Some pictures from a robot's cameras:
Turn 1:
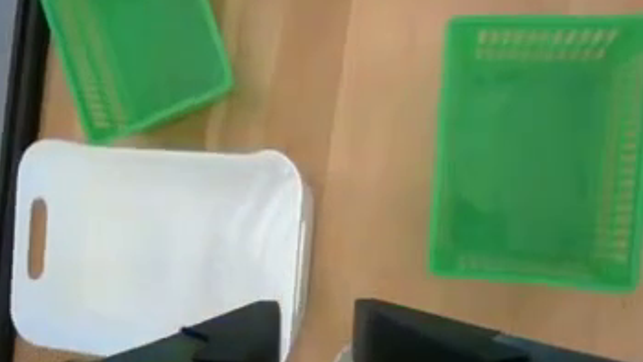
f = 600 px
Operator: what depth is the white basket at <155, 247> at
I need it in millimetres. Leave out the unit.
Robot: 408
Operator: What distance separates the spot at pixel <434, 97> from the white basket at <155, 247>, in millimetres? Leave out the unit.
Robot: 213
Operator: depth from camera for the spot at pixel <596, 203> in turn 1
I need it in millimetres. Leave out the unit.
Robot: 378
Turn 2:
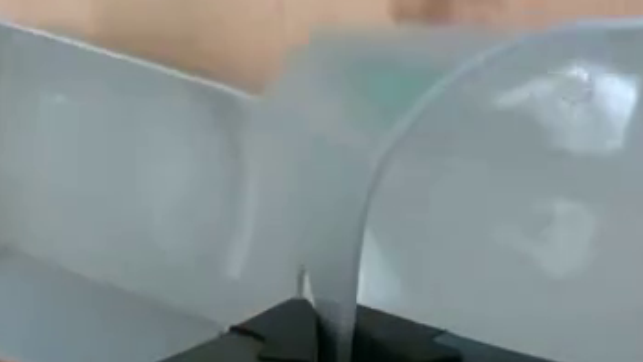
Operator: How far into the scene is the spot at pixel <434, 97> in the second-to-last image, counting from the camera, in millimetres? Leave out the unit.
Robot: 394
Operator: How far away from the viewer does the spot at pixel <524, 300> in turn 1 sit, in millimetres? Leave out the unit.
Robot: 379
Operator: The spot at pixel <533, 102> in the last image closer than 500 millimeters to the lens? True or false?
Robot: True.
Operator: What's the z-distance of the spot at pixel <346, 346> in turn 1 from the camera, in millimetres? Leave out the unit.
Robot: 391
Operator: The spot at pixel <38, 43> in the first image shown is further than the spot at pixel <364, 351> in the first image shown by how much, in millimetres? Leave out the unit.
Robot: 328
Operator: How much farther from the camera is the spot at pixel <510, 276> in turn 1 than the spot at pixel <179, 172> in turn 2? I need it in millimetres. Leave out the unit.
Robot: 88
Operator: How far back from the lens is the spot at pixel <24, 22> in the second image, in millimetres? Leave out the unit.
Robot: 267
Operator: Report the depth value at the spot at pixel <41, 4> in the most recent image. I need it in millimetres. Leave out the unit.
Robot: 264
